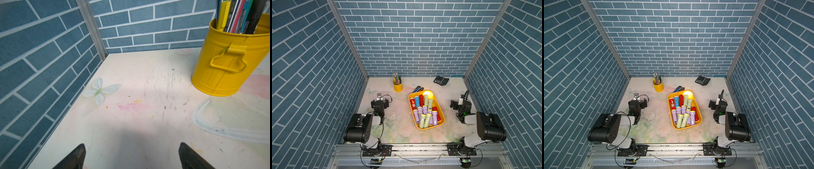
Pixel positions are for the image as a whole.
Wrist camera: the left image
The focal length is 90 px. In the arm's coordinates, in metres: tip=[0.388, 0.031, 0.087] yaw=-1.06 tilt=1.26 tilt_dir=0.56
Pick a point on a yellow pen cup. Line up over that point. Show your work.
Yellow pen cup: pixel (233, 58)
Spot straight below the gripper: (139, 162)
Offset right in the image: about 0.159 m
Offset up in the image: about 0.102 m
Image right, in the arm's axes = (cos(yaw), sin(yaw)) = (cos(-1.06), sin(-1.06)) = (0.489, -0.872)
Image up, in the arm's axes = (-sin(yaw), cos(yaw)) = (0.872, 0.489)
Move = offset right * image right + offset up * image up = 0.159 * (0.489, -0.872) + 0.102 * (0.872, 0.489) = (0.167, -0.089) m
New position = tip + move = (0.388, 0.031) + (0.167, -0.089) = (0.555, -0.058) m
Length of the move = sqrt(0.167^2 + (-0.089)^2) = 0.189 m
Lined up already (within 0.02 m)? 0.189 >= 0.02, so no
